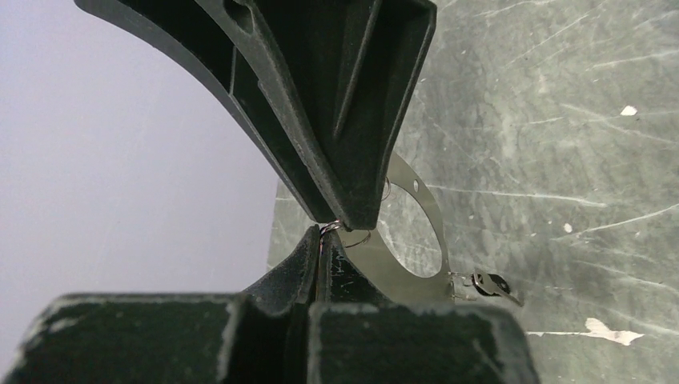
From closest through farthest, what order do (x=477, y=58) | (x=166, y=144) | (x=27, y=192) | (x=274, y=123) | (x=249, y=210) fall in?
(x=274, y=123), (x=477, y=58), (x=27, y=192), (x=166, y=144), (x=249, y=210)

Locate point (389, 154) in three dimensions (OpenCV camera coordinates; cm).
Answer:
(1.9, -1.5, 12.7)

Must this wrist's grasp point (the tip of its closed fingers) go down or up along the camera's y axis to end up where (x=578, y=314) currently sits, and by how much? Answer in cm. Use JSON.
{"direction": "down", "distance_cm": 7.7}

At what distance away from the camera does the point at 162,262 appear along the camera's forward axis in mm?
613

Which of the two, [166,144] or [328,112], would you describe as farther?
[166,144]

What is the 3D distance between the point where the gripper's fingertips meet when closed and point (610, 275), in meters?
0.244

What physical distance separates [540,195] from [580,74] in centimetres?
12.0

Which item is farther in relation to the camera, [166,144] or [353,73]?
[166,144]

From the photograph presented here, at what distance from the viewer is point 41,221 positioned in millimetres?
522

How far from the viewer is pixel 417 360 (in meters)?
0.031

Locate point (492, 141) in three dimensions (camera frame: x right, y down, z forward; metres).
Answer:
(0.168, -0.058, 0.375)

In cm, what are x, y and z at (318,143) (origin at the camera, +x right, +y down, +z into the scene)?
(-0.6, -1.6, 10.9)

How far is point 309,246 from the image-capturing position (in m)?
0.117

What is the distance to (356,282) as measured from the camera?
0.288 feet

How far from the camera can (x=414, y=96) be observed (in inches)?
19.79

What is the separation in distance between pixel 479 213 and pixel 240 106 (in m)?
0.307

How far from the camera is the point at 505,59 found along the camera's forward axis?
39.2cm

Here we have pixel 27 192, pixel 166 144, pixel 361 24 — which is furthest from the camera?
pixel 166 144

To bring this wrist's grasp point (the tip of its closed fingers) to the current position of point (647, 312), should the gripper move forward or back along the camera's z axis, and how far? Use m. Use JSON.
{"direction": "forward", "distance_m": 0.089}

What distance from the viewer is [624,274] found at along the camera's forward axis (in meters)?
0.254

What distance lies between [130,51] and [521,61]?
693mm

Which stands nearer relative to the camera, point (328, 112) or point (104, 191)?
point (328, 112)

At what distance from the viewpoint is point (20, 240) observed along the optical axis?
501 mm

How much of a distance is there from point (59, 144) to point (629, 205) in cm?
75.2

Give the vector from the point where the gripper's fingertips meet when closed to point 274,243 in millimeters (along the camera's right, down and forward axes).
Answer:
(-130, 87, 581)

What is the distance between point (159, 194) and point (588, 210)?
0.647 m

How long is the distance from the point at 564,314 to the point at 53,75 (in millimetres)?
793
